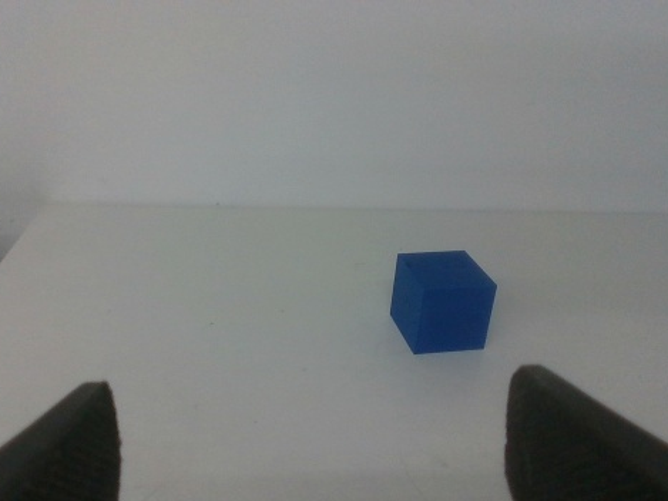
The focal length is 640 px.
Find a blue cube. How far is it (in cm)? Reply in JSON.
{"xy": [445, 291], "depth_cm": 41.9}
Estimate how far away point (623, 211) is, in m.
0.688
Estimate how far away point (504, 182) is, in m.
0.668
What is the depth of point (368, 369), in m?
0.431
